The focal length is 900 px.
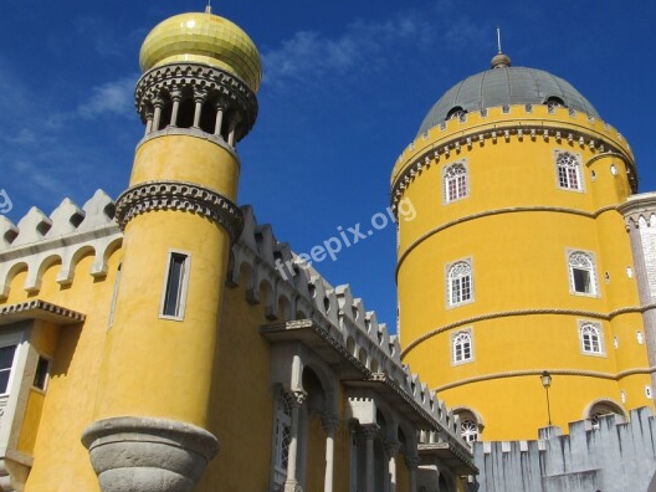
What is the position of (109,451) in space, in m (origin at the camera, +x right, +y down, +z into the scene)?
(-2.86, 2.70, 11.90)

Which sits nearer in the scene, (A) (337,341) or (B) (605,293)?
(A) (337,341)

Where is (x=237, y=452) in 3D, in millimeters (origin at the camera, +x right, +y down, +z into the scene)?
(-1404, 3231, 14067)

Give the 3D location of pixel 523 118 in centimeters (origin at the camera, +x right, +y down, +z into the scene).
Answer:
(756, -492, 3471)

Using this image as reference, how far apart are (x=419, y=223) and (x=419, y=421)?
1671 cm

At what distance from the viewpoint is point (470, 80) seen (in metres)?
39.1

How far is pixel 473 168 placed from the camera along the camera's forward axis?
34985 mm

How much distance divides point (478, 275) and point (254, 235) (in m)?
18.2

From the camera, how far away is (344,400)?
17940 millimetres

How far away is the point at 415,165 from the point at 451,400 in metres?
10.4

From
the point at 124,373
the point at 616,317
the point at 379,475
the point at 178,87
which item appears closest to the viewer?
the point at 124,373

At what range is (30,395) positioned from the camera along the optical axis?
1361 cm

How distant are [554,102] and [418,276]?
905 centimetres

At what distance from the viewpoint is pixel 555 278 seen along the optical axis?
32.1m

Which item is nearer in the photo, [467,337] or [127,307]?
[127,307]

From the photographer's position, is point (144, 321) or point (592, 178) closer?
point (144, 321)

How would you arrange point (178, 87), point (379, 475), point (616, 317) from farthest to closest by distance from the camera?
point (616, 317)
point (379, 475)
point (178, 87)

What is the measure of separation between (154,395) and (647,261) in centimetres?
2414

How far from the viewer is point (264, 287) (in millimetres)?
16105

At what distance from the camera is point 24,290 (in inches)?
604

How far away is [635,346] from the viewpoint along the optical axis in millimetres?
30793

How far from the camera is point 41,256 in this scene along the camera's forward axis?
50.4ft

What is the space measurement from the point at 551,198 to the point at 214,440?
23800mm
